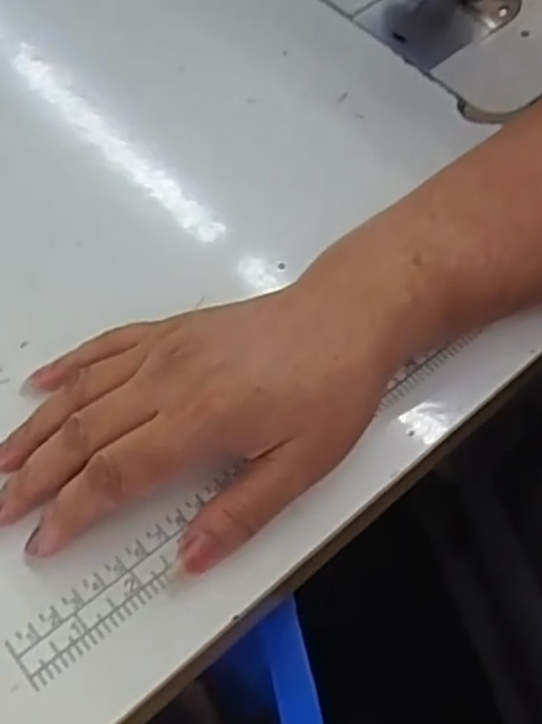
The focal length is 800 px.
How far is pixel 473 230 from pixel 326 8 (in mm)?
237

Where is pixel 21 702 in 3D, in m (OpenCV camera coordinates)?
(-0.090, 0.122, 0.287)

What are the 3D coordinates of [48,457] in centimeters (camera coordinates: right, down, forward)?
(-8.5, 3.7, 30.8)

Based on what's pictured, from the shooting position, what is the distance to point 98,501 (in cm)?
29.4

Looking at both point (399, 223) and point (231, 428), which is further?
point (399, 223)

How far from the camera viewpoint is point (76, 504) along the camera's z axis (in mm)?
296

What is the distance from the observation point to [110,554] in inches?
12.34

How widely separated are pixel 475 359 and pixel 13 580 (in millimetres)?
214

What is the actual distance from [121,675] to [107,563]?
0.042 m

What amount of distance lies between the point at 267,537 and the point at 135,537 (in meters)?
0.052

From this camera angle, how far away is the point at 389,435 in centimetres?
33.7

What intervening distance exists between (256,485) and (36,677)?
106 millimetres

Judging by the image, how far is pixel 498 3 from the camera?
0.477 meters

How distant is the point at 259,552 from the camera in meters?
0.311

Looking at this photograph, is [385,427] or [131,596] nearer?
[131,596]

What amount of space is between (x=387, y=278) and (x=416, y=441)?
7.1 centimetres

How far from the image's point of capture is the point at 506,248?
323 mm

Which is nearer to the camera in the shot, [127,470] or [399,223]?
[127,470]

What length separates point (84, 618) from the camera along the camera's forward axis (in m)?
0.300

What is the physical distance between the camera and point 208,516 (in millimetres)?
303

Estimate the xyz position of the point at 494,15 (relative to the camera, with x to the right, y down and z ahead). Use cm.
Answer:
(13.4, -20.8, 48.1)
